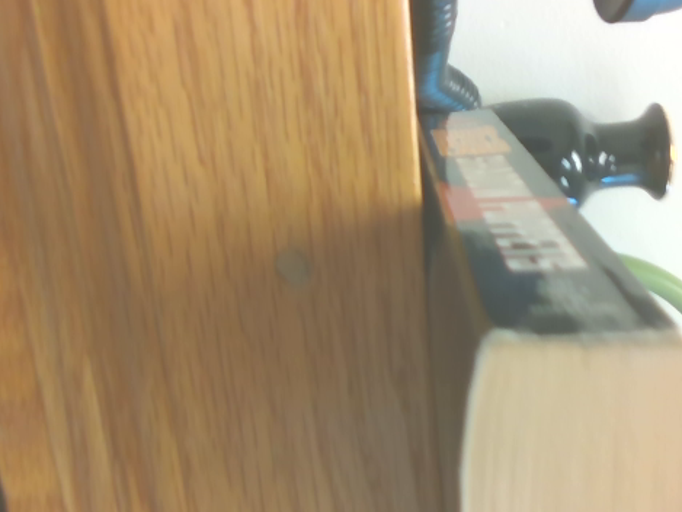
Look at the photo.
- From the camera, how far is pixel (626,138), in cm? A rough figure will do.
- Approximately 47 cm.
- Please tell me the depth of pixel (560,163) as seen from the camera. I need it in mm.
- Depth: 462 mm.
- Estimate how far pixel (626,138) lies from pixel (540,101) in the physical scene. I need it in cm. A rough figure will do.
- Around 5 cm.
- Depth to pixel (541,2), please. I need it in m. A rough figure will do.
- Around 0.47 m.
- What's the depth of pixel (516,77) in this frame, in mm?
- Around 482 mm.
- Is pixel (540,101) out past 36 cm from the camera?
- yep
